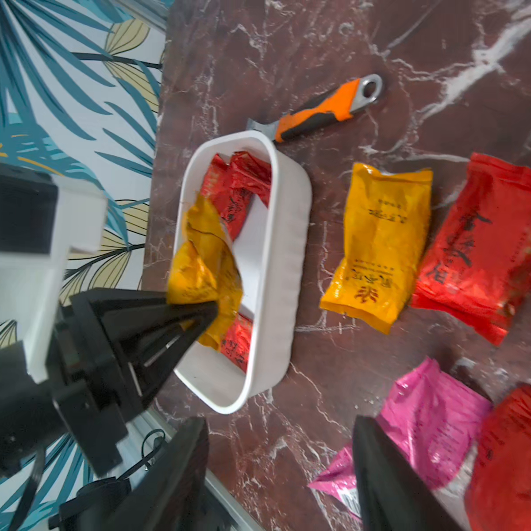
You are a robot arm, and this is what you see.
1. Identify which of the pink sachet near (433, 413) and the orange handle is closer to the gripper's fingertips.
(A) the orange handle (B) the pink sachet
B
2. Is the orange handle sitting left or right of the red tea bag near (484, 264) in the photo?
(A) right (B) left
B
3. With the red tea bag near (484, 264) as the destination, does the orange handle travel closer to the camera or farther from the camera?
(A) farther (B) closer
B
